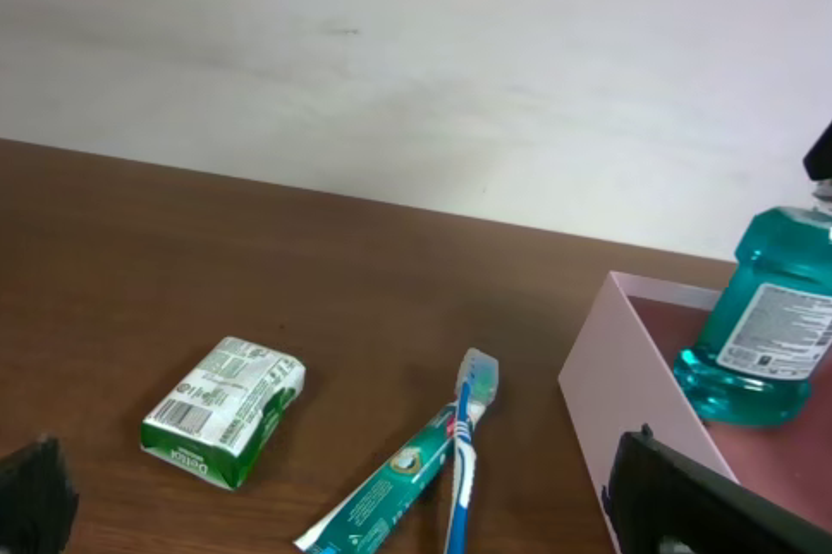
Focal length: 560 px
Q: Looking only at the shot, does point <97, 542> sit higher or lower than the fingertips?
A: lower
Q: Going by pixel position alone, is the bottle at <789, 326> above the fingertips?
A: yes
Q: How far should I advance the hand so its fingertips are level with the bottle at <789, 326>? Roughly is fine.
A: 8 inches
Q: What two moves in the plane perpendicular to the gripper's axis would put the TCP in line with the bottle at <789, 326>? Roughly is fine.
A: 10 inches to the right, 4 inches down
